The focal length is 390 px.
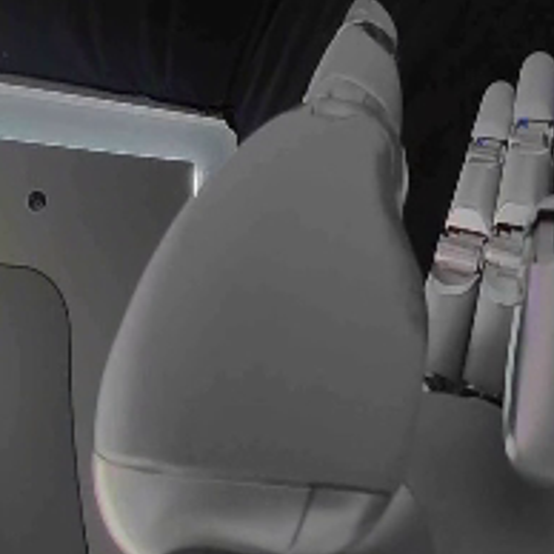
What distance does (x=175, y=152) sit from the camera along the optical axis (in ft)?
5.546

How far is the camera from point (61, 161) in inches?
58.73

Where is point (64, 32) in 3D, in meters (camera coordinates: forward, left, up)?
(1.293, 0.879, 0.689)

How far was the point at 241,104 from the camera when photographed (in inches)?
68.67

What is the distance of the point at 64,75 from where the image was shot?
1.443 metres

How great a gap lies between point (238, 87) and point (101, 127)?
64.8 centimetres

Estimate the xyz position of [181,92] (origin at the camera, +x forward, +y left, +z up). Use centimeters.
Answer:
(170.3, 47.1, 65.9)

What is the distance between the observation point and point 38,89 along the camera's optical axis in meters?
1.427

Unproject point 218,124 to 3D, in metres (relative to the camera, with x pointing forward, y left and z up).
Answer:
(1.800, 0.298, 0.574)

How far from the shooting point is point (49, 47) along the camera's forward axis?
131.3 centimetres

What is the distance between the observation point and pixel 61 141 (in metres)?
1.480

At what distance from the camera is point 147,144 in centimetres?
162.8

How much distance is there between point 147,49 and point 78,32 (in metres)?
0.292

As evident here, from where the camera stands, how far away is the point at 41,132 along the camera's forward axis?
4.725 ft
